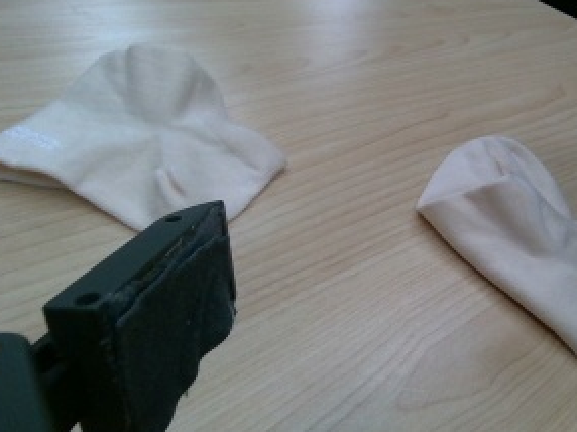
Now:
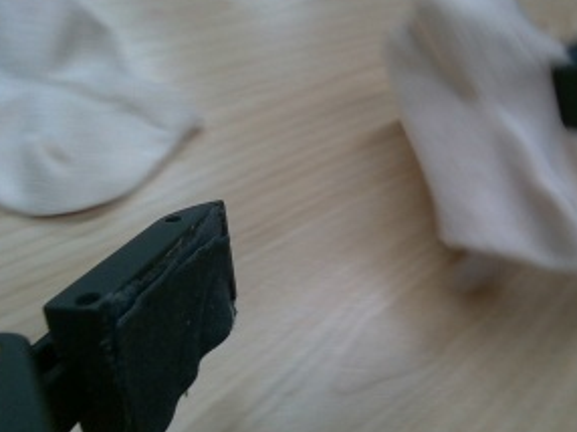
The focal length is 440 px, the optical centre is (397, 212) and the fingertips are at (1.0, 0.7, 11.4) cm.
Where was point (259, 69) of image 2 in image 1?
[334, 119]
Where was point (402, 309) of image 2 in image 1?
[459, 340]
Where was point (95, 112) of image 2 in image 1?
[205, 152]
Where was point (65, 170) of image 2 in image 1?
[182, 200]
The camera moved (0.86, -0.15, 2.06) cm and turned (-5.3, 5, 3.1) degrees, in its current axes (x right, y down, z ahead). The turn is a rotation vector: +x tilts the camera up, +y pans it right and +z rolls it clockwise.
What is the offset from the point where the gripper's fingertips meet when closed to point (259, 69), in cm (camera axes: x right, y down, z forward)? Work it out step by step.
In image 1: (334, 119)
Lens distortion: small
Corrected for the turn = (334, 119) rotated by (5.3, -5, -3.1) degrees = (286, 78)
Shift in x = 286 - 259 = 27 px
Pixels from centre = 286 - 397 = -111 px
Depth = (focal length × move right - pixels from centre × move ahead) / shift = (440 × 0.86 - (-111) × 2.06) / 27 = (378.4 - (-228.66)) / 27 = 607.06 / 27 = 22.5 cm
Right of the camera = (x - centre x) × depth / focal length = (259 - 397) × 22.5 / 440 = -7.1 cm
Down from the camera = (y - centre y) × depth / focal length = (69 - 212) × 22.5 / 440 = -7.3 cm
From the fingertips = (right, down, depth) - fingertips = (-7.1, -7.3, 22.5) - (1.0, 0.7, 11.4) = (-8.1, -8.0, 11.1) cm
Would closing now pinch that exact spot? no
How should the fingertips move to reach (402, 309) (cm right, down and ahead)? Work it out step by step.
In image 1: (459, 340)
Lens distortion: small
Corrected for the turn = (459, 340) rotated by (5.3, -5, -3.1) degrees = (425, 294)
Shift in x = 425 - 402 = 23 px
Pixels from centre = 425 - 397 = 28 px
Depth = (focal length × move right - pixels from centre × move ahead) / shift = (440 × 0.86 - 28 × 2.06) / 23 = (378.4 - 57.68) / 23 = 320.72 / 23 = 13.9 cm
Right of the camera = (x - centre x) × depth / focal length = (402 - 397) × 13.9 / 440 = 0.2 cm
Down from the camera = (y - centre y) × depth / focal length = (309 - 212) × 13.9 / 440 = 3.1 cm
From the fingertips = (right, down, depth) - fingertips = (0.2, 3.1, 13.9) - (1.0, 0.7, 11.4) = (-0.8, 2.4, 2.5) cm
Would closing now pinch that exact spot? no
